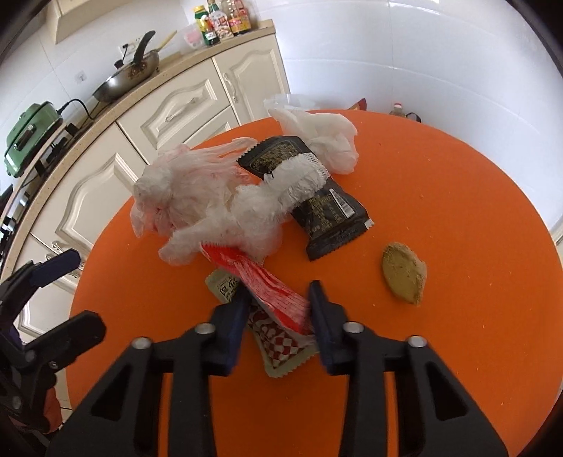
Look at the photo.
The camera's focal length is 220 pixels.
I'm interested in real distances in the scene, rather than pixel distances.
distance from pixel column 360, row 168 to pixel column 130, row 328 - 220 mm.
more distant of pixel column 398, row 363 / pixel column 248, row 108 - Pixel column 248, row 108.
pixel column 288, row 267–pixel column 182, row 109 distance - 660 mm.
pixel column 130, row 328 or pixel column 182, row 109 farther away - Pixel column 182, row 109.
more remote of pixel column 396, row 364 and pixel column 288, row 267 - Pixel column 288, row 267.
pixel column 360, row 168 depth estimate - 160 mm.
